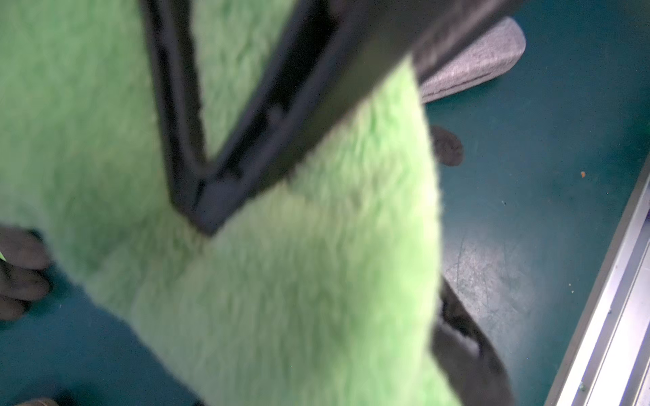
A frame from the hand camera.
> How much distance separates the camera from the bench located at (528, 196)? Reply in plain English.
The bench located at (528, 196) sits about 22.0 centimetres away.
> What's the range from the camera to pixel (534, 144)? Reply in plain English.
I'd say 23.1 centimetres.
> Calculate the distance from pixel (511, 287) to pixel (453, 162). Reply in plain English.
Around 12.0 centimetres, point to point.
